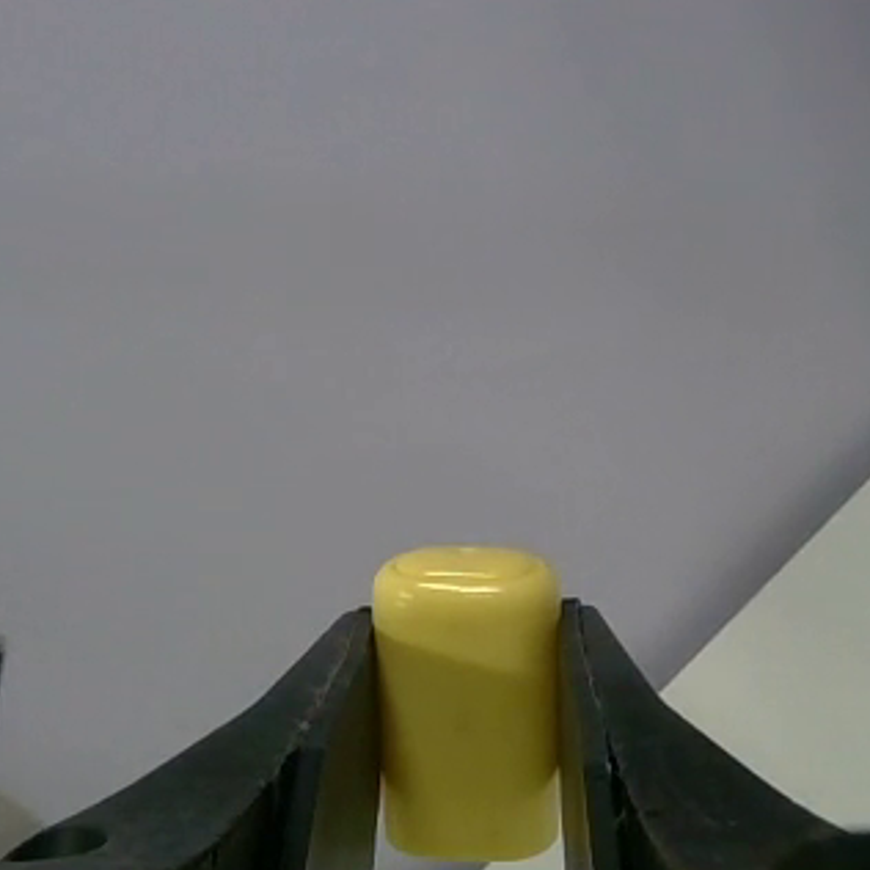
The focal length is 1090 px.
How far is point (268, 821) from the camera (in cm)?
8.2
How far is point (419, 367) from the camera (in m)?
0.591
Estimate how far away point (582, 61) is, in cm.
57.2
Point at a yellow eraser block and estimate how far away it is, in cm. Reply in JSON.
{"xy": [466, 618], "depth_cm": 13.1}
